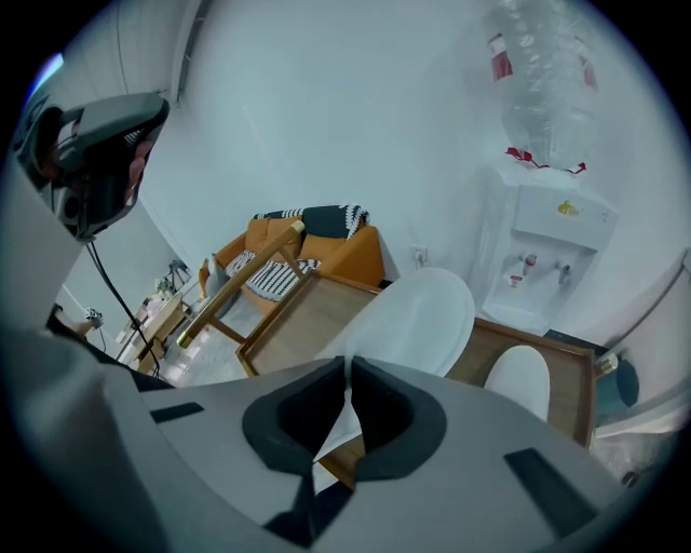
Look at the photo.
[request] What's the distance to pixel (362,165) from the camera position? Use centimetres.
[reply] 67.7
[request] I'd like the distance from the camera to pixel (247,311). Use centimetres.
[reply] 161.1
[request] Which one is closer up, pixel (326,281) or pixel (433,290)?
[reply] pixel (433,290)
